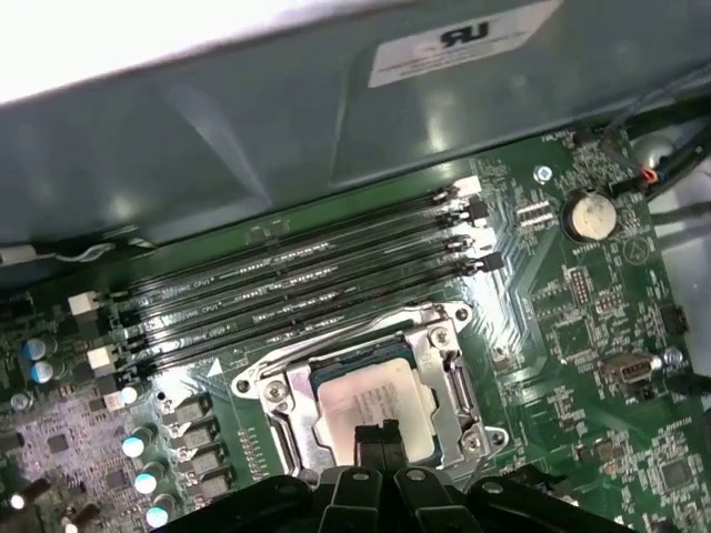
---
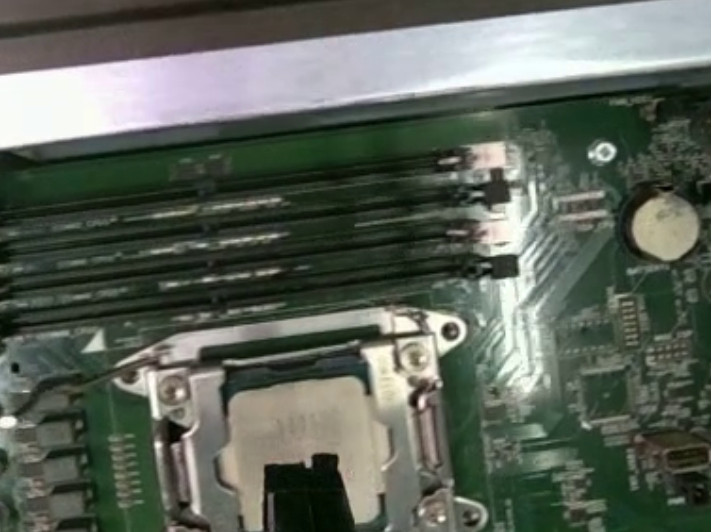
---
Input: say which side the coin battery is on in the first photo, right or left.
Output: right
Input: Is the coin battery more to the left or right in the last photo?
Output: right
